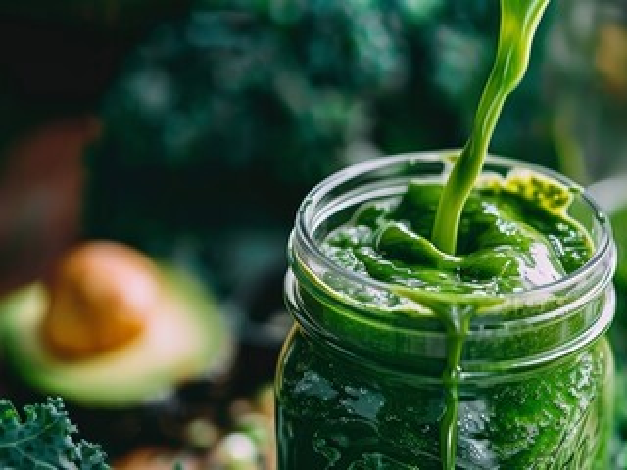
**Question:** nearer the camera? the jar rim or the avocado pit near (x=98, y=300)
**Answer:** The jar rim

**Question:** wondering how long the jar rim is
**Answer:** 7.4 cm

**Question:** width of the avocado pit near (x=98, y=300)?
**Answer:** 3.2 cm

